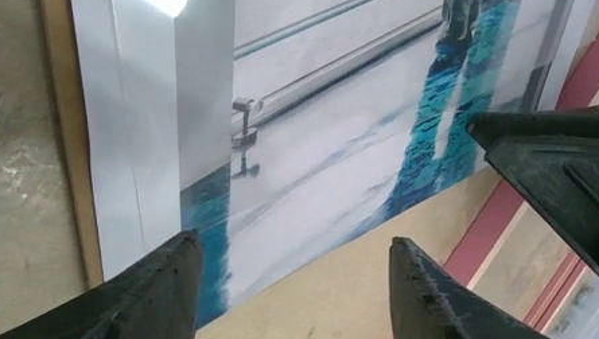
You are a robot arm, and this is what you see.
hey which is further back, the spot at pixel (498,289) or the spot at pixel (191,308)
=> the spot at pixel (498,289)
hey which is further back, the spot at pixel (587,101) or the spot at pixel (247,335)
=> the spot at pixel (587,101)
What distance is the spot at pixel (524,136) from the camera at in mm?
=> about 260mm
